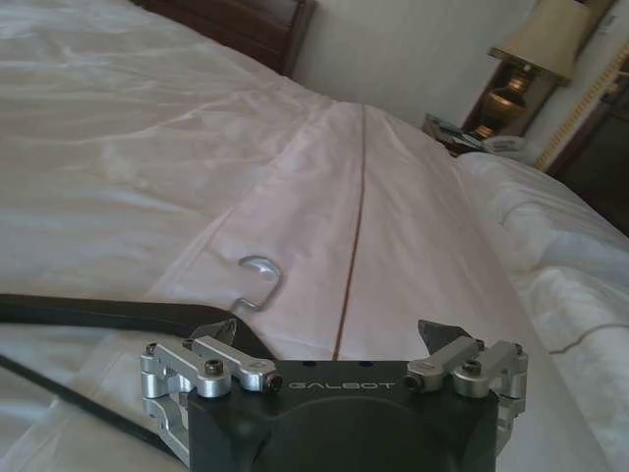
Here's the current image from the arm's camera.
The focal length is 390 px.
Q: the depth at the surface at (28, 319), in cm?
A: 32.6
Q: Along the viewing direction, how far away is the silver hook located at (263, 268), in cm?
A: 44.3
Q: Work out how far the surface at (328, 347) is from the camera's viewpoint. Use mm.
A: 366
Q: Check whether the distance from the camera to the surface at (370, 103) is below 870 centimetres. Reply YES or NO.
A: YES
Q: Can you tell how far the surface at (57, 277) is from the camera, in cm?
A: 37.7
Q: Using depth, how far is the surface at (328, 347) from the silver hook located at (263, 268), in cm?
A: 12.5
